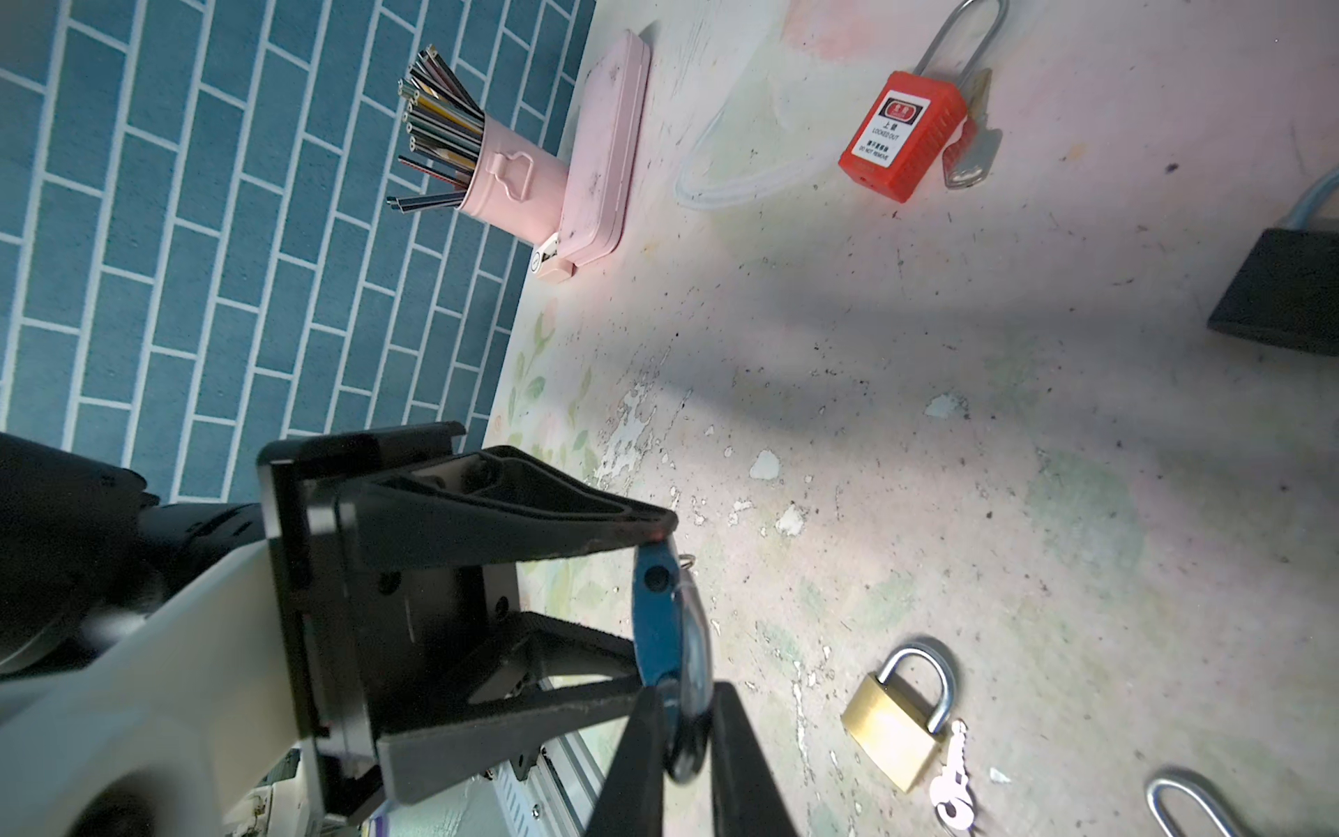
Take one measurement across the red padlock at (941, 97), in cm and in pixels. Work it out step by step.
True span ≈ 3.9 cm
Edge pixels: (899, 71), (966, 112)
Span in the image = √((966 - 899)² + (112 - 71)²) = 79 px
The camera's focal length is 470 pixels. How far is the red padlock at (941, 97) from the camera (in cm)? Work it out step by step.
Depth = focal length · true span / span in the image = 470 · 3.9 / 79 = 23.2 cm
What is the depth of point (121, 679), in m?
0.08
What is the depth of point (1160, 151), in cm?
17.1
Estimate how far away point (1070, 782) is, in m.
0.16
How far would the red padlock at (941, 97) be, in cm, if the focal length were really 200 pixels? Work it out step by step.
Depth = focal length · true span / span in the image = 200 · 3.9 / 79 = 9.9 cm
